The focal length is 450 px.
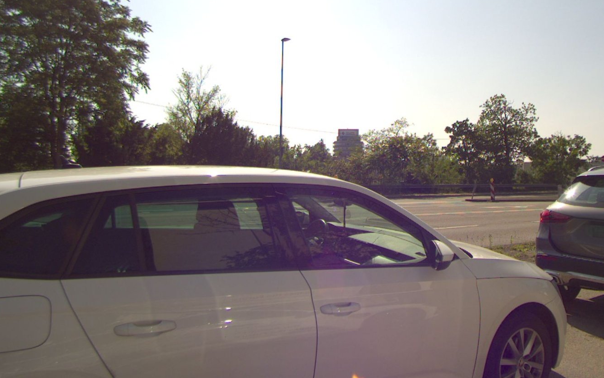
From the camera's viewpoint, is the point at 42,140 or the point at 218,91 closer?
the point at 42,140

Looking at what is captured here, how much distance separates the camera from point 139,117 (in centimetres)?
3052

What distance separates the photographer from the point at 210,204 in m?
2.19

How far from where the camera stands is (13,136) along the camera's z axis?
25.9 meters

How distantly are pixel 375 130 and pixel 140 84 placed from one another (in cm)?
2395

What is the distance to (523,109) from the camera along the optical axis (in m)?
47.8

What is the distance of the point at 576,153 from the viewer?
5589cm

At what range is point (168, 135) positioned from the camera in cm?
3129

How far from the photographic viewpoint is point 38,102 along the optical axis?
88.3 ft

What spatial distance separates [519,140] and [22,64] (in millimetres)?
45214

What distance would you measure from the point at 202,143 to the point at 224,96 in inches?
190

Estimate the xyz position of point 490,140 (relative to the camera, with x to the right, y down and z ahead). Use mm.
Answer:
(19490, -4768, 44988)

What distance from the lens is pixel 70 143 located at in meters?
32.3

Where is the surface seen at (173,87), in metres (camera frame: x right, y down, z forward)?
(-9.11, -6.94, 32.19)

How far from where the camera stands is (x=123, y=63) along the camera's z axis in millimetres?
26231

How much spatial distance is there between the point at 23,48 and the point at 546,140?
5393 centimetres

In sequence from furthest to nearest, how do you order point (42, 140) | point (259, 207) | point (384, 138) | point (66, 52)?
point (384, 138), point (42, 140), point (66, 52), point (259, 207)

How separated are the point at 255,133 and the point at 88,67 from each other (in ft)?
43.3

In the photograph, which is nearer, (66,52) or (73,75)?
(66,52)

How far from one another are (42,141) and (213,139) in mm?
10052

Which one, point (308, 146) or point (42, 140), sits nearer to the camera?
point (42, 140)

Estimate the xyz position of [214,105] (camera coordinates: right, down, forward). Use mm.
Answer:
(-6125, -5670, 31823)

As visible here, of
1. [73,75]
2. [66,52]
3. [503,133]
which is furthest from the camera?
[503,133]
